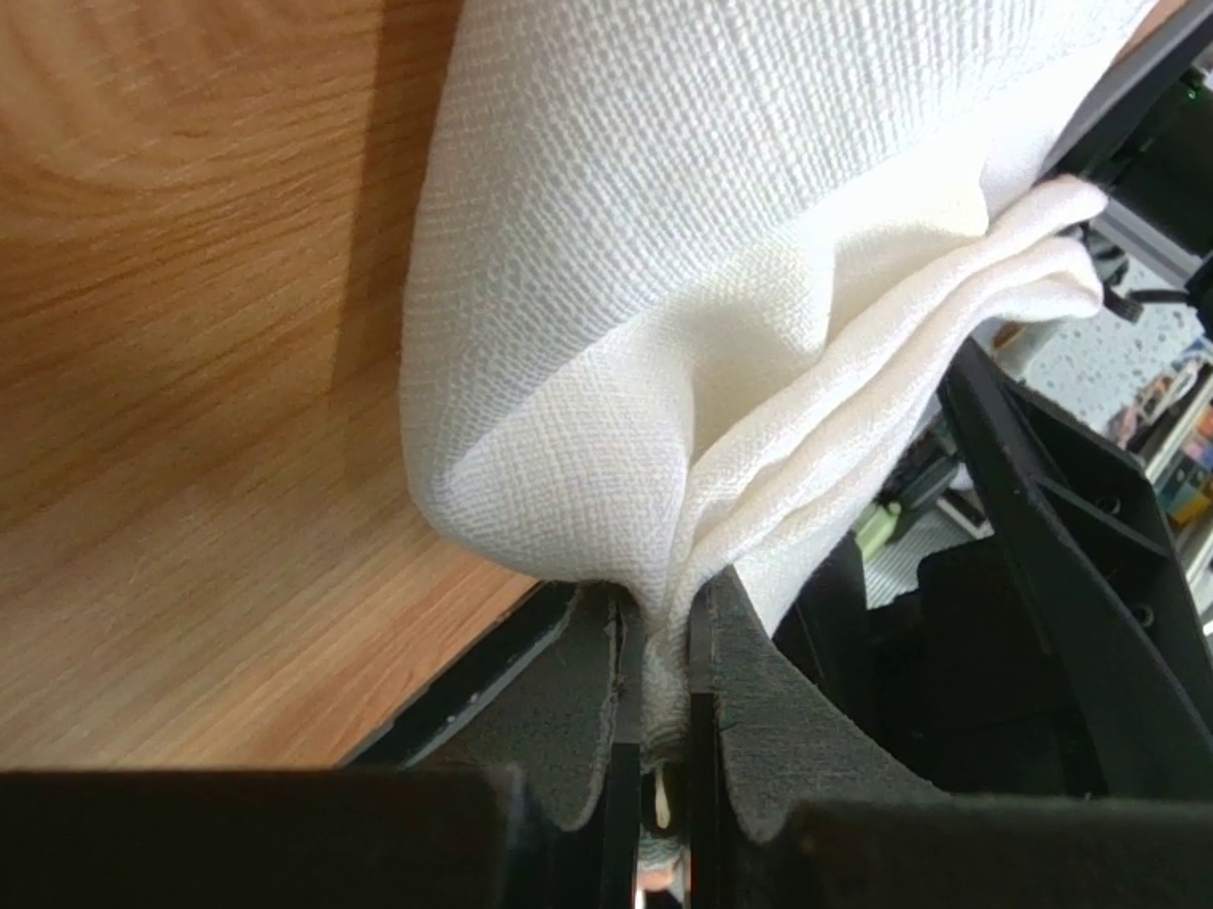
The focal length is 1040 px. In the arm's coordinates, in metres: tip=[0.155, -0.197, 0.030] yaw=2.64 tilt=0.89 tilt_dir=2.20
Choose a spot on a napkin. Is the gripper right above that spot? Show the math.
Napkin: at (717, 174)
Spot straight below the gripper: (525, 452)
Error right in the image ≈ 0.017 m
Error up in the image ≈ 0.072 m
Image right, in the arm's axes = (cos(yaw), sin(yaw)) = (cos(2.64), sin(2.64)) = (-0.877, 0.481)
Image up, in the arm's axes = (-sin(yaw), cos(yaw)) = (-0.481, -0.877)
Move = error right * image right + error up * image up = 0.017 * (-0.877, 0.481) + 0.072 * (-0.481, -0.877) = (-0.050, -0.055) m
Target = tip + move = (0.155, -0.197) + (-0.050, -0.055) = (0.105, -0.252) m
Length of the move = sqrt((-0.050)^2 + (-0.055)^2) = 0.074 m
Lined up (within 0.02 m)? 0.074 >= 0.02, so no
